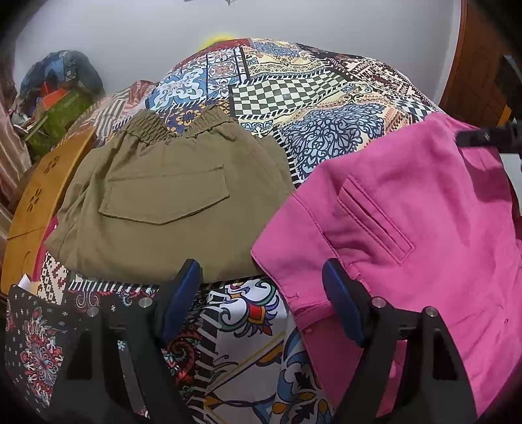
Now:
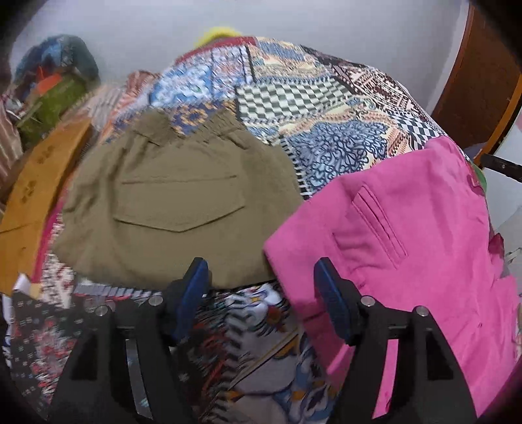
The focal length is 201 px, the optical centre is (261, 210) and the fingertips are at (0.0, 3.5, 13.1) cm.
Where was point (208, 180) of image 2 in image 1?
[193, 172]
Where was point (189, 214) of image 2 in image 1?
[172, 207]
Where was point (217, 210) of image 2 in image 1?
[201, 202]
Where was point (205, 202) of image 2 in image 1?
[188, 194]
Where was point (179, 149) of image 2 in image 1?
[168, 146]
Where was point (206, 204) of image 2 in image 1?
[190, 196]
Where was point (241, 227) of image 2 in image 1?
[224, 218]
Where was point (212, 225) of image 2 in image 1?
[195, 216]
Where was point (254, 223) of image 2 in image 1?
[238, 214]
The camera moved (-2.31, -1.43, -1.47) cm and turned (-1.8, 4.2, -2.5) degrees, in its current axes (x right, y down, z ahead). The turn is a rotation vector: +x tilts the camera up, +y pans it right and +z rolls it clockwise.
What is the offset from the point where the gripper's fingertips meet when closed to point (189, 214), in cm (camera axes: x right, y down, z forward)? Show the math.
Match in image 1: (172, 207)
Lens distortion: too large to triangulate
Depth by eye ≈ 15.9 cm
Right of the camera ≈ -6.0 cm
Down from the camera ≈ 0.4 cm
From the fingertips = (right, down, depth) − fingertips = (-6.0, 0.4, 15.9) − (0.0, 3.5, 13.1) = (-6.0, -3.1, 2.8) cm
Would closing now pinch that exact spot? no
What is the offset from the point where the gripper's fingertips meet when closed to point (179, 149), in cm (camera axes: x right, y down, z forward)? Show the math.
Match in image 1: (168, 146)
Lens distortion: too large to triangulate
Depth by eye ≈ 19.7 cm
Right of the camera ≈ -8.8 cm
Down from the camera ≈ -6.5 cm
From the fingertips = (right, down, depth) − fingertips = (-8.8, -6.5, 19.7) − (0.0, 3.5, 13.1) = (-8.8, -10.0, 6.6) cm
Would closing now pinch that exact spot? no
